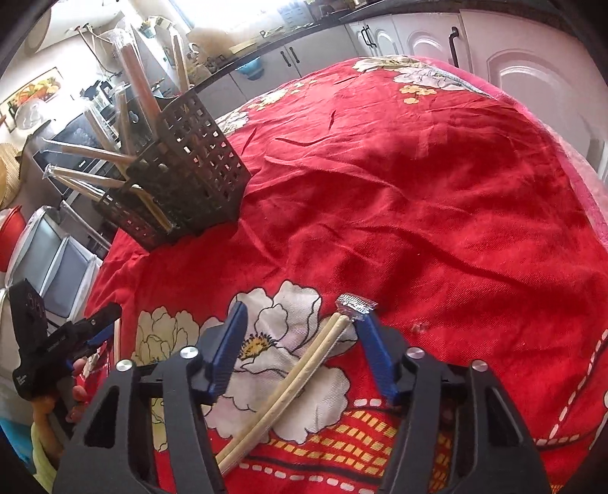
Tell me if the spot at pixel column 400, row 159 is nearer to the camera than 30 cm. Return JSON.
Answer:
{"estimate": true}
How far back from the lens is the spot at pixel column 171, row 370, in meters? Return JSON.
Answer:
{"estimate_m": 0.062}
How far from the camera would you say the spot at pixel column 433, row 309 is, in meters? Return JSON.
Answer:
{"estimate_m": 0.092}
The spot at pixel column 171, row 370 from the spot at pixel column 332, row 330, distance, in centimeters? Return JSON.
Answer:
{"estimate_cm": 7.4}
